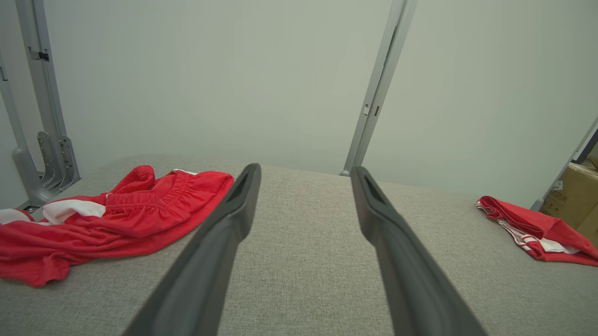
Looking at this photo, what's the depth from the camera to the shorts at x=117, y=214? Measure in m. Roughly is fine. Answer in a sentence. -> The shorts at x=117, y=214 sits 0.24 m from the camera.
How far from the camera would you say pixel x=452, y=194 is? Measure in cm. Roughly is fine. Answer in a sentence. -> Along the camera's viewing axis, pixel x=452, y=194 is 51 cm out.
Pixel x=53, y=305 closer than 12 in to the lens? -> Yes.
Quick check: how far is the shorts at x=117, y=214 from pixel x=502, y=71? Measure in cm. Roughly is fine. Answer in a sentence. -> A straight line from the shorts at x=117, y=214 to pixel x=502, y=71 would be 99 cm long.
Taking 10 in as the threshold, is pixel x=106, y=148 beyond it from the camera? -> Yes.
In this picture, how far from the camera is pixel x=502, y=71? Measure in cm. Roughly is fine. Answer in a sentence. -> From where the picture was taken, pixel x=502, y=71 is about 67 cm away.
